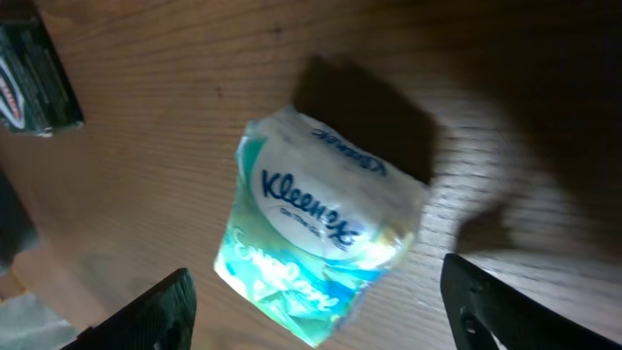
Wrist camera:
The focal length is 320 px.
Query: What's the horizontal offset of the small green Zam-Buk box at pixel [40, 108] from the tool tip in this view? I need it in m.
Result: Maybe 0.155 metres left.
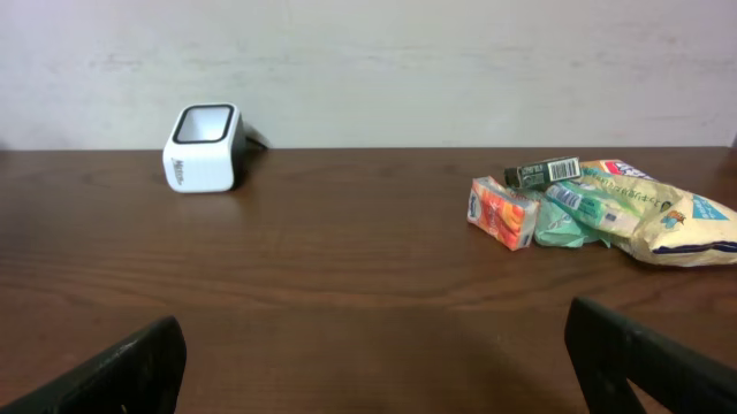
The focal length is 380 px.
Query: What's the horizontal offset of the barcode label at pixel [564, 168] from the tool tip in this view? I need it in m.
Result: Maybe 0.205 metres right.
